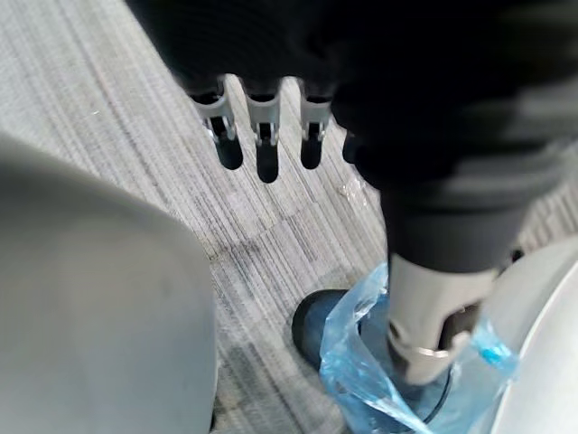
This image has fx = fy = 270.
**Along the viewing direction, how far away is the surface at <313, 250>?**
Around 622 millimeters.

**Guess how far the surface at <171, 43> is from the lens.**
Roughly 68 millimeters from the viewpoint.

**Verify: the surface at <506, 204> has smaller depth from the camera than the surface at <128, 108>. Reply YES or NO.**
YES

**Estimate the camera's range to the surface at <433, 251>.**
I'd say 63 millimeters.

